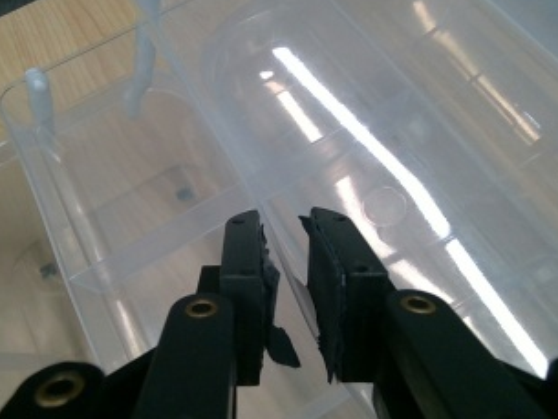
Q: distance from camera to point x=344, y=235? Tell me briefly.
A: The camera is 9.0 centimetres from point x=344, y=235.
Q: I want to know how far point x=128, y=376 is from the camera. Tell me briefly.
A: 6.0 centimetres or so.
Q: distance camera point x=202, y=300
Tell me briefly.
A: 6.9 centimetres.
Q: what depth is point x=101, y=37 at
Tell me briefly.
A: Around 37.9 centimetres.
Q: What depth does the camera see point x=313, y=414 at? Tell me briefly.
A: Depth: 25.7 centimetres.
Q: Point x=53, y=46 is how far from the camera? Tell me briefly.
A: Close to 37.4 centimetres.
Q: camera to point x=99, y=33 distance pls
Tell me briefly.
A: Roughly 38.1 centimetres from the viewpoint.
